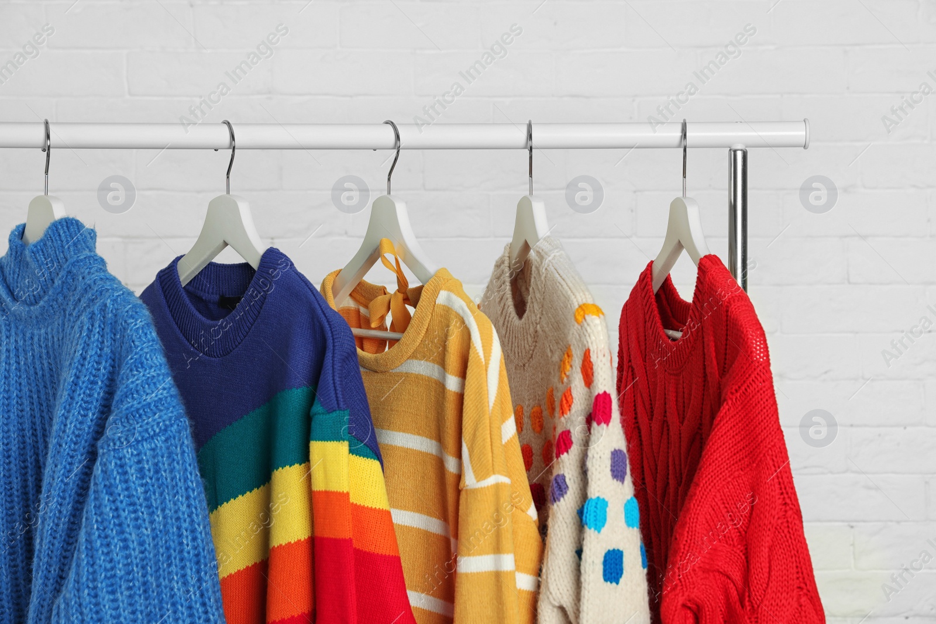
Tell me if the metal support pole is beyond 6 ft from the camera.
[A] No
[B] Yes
[A] No
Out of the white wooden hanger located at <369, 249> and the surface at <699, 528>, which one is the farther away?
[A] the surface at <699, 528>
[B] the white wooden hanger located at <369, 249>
[B] the white wooden hanger located at <369, 249>
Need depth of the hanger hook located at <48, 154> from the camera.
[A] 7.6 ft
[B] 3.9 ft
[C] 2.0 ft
[B] 3.9 ft
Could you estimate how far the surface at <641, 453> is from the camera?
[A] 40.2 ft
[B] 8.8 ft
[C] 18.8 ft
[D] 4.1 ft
[D] 4.1 ft
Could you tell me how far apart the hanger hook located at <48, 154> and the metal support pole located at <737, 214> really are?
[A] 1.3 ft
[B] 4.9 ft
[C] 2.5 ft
[C] 2.5 ft
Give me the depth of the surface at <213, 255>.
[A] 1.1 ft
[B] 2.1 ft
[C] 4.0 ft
[C] 4.0 ft
